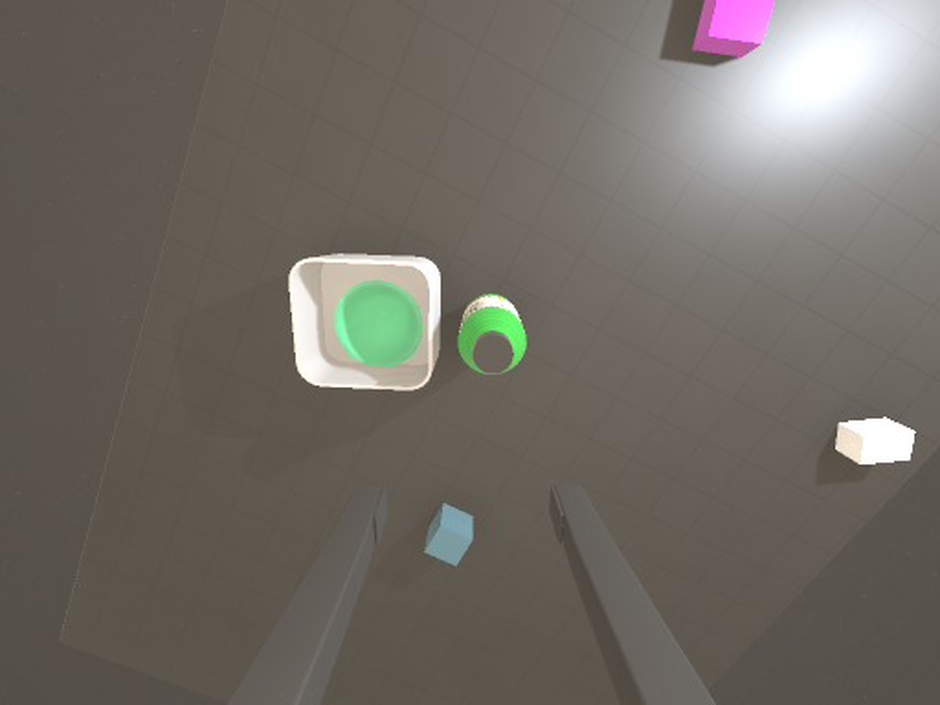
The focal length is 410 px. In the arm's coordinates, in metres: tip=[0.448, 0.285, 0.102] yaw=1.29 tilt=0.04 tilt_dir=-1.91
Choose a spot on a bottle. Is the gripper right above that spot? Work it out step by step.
Bottle: pixel (491, 333)
Where the gripper would land: (476, 348)
Error right in the picture ≈ 0.011 m
Error up in the picture ≈ 0.010 m
Picture right, in the arm's axes = (cos(yaw), sin(yaw)) = (cos(1.29), sin(1.29)) = (0.277, 0.961)
Picture up, in the arm's axes = (-sin(yaw), cos(yaw)) = (-0.961, 0.277)
Move = error right × picture right + error up × picture up = 0.011 × (0.277, 0.961) + 0.010 × (-0.961, 0.277) = (-0.007, 0.013) m
Target = tip + move = (0.448, 0.285) + (-0.007, 0.013) = (0.441, 0.298) m
Length of the move = √((-0.007)² + 0.013²) = 0.015 m
Lined up (within 0.02 m)? 0.015 < 0.02, so yes
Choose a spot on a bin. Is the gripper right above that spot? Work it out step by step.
Bin: pixel (318, 313)
Where the gripper would land: (476, 348)
Error right in the picture ≈ -0.154 m
Error up in the picture ≈ 0.008 m
Picture right, in the arm's axes = (cos(yaw), sin(yaw)) = (cos(1.29), sin(1.29)) = (0.277, 0.961)
Picture up, in the arm's axes = (-sin(yaw), cos(yaw)) = (-0.961, 0.277)
Move = error right × picture right + error up × picture up = -0.154 × (0.277, 0.961) + 0.008 × (-0.961, 0.277) = (-0.050, -0.146) m
Target = tip + move = (0.448, 0.285) + (-0.050, -0.146) = (0.398, 0.139) m
Length of the move = √((-0.050)² + (-0.146)²) = 0.154 m
Lined up (within 0.02 m)? 0.154 ≥ 0.02, so no
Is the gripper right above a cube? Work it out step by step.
Cube: pixel (450, 535)
Where the gripper would land: (476, 348)
Error right in the picture ≈ -0.028 m
Error up in the picture ≈ -0.228 m
Picture right, in the arm's axes = (cos(yaw), sin(yaw)) = (cos(1.29), sin(1.29)) = (0.277, 0.961)
Picture up, in the arm's axes = (-sin(yaw), cos(yaw)) = (-0.961, 0.277)
Move = error right × picture right + error up × picture up = -0.028 × (0.277, 0.961) + (-0.228) × (-0.961, 0.277) = (0.211, -0.090) m
Target = tip + move = (0.448, 0.285) + (0.211, -0.090) = (0.659, 0.195) m
Length of the move = √(0.211² + (-0.090)²) = 0.229 m
Lined up (within 0.02 m)? 0.229 ≥ 0.02, so no
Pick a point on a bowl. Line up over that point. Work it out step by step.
Bowl: pixel (379, 324)
Where the gripper would land: (476, 348)
Error right in the picture ≈ -0.097 m
Error up in the picture ≈ -0.005 m (as if seen from straight overhead; perspective puts the point's pixel above the landing spot)
Picture right, in the arm's axes = (cos(yaw), sin(yaw)) = (cos(1.29), sin(1.29)) = (0.277, 0.961)
Picture up, in the arm's axes = (-sin(yaw), cos(yaw)) = (-0.961, 0.277)
Move = error right × picture right + error up × picture up = -0.097 × (0.277, 0.961) + (-0.005) × (-0.961, 0.277) = (-0.022, -0.095) m
Target = tip + move = (0.448, 0.285) + (-0.022, -0.095) = (0.426, 0.190) m
Length of the move = √((-0.022)² + (-0.095)²) = 0.098 m
Lined up before moving (within 0.02 m)? 0.098 ≥ 0.02, so no
